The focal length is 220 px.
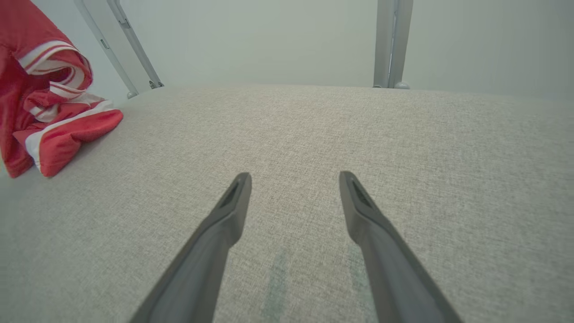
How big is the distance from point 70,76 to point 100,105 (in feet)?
0.178

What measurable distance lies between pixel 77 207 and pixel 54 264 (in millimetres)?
65

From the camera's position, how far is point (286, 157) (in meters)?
0.210

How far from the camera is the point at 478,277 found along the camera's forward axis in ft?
0.363

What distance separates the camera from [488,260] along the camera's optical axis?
115 mm

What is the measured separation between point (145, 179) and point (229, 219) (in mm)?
196

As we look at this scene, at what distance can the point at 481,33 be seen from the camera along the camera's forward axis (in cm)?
39.6

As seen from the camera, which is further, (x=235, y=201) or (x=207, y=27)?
(x=207, y=27)

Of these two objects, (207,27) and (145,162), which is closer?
(145,162)

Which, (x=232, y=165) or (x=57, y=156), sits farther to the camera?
(x=57, y=156)

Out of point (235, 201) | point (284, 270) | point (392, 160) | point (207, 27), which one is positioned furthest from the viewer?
point (207, 27)

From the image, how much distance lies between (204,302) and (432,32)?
0.576 metres

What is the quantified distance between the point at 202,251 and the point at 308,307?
81 millimetres

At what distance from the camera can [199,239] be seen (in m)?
0.072

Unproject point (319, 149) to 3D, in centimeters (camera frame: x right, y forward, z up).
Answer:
(3.2, 20.8, 1.1)

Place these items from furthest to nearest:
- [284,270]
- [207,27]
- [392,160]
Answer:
[207,27] → [392,160] → [284,270]

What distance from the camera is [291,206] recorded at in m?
0.168

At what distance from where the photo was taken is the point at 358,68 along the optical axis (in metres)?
0.537

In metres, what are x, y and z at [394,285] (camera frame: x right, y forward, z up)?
(0.030, 0.060, -0.034)

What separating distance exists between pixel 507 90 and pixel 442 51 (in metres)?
0.156

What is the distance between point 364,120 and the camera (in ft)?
0.753

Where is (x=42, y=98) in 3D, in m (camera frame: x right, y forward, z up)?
(-0.341, 0.291, 0.088)

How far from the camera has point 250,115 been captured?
289mm
